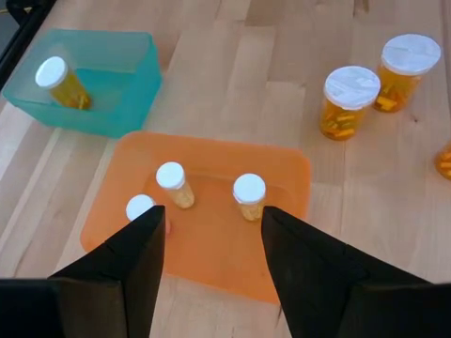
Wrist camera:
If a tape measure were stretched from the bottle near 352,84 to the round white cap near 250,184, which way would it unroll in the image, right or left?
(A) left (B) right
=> A
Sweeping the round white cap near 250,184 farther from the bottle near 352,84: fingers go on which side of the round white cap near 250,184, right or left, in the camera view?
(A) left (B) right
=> B
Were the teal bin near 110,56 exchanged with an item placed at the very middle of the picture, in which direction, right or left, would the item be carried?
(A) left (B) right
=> A
